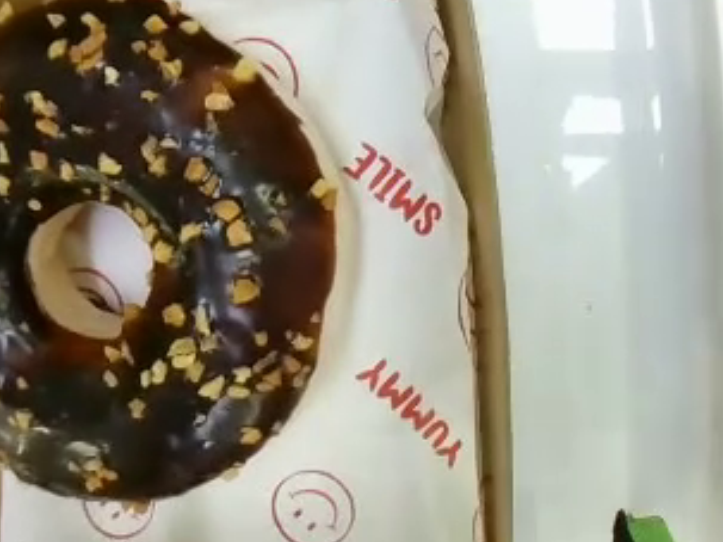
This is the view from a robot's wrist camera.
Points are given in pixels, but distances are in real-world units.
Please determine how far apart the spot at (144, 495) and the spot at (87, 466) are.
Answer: 12 millimeters
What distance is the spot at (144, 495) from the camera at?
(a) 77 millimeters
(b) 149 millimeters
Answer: b
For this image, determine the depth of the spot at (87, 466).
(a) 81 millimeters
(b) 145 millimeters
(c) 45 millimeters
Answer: b
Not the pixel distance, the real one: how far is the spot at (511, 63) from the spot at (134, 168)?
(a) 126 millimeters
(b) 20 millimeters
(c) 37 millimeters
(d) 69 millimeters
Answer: d
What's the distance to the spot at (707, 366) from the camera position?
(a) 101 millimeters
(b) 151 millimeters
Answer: b
